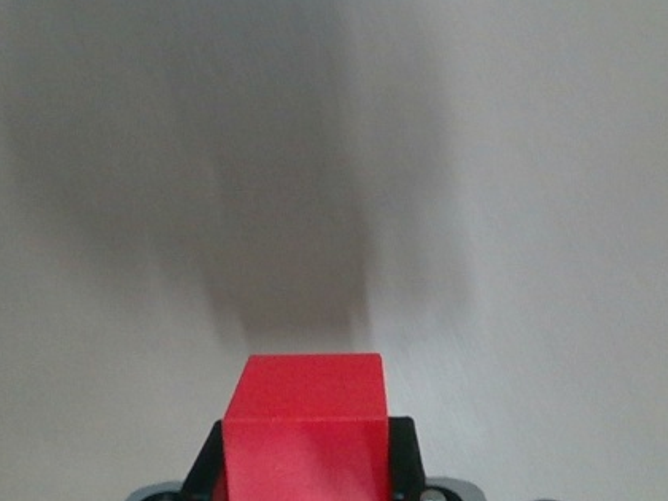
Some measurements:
1. How much distance lies between the spot at pixel 365,317 and the spot at pixel 212,463, point to point (inches)? Round it. Say it as you would aloud.
three inches
2. How much distance separates the camera from the spot at pixel 245,317 (inches)? Round it. Say it as you would aloud.
eight inches
3. what depth is the spot at pixel 452,175 at
Answer in inches. Round it. Say it as you would aloud.
eight inches
4. Need depth of the spot at pixel 433,225 from the camera. Answer in inches. Round it. Say it as you would aloud.
eight inches
